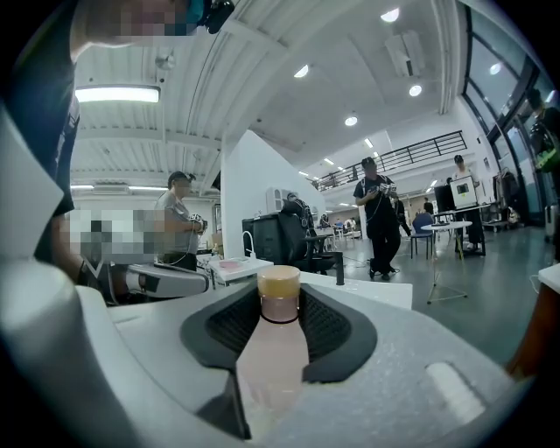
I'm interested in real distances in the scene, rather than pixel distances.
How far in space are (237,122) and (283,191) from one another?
197.1 cm

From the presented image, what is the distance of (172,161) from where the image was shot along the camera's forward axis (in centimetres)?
234.0

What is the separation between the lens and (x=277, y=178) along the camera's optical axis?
3.511m

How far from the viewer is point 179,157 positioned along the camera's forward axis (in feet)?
7.441

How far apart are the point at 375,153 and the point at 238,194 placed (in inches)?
325.52

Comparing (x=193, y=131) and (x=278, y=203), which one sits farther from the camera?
(x=278, y=203)

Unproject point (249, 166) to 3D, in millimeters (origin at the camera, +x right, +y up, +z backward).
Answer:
(-716, 1259, -2973)

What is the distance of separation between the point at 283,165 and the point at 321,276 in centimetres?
361.8

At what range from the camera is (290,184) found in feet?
12.462

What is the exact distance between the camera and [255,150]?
3205 millimetres

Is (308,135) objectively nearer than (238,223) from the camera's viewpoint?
No

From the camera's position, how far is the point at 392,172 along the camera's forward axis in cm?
415.3

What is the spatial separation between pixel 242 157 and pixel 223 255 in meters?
2.230

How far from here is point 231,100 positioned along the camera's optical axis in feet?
4.382

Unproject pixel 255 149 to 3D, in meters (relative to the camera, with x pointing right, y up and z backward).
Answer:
(-0.636, 1.865, -3.227)

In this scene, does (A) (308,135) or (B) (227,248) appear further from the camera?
(A) (308,135)

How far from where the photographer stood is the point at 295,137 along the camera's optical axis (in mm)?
5906
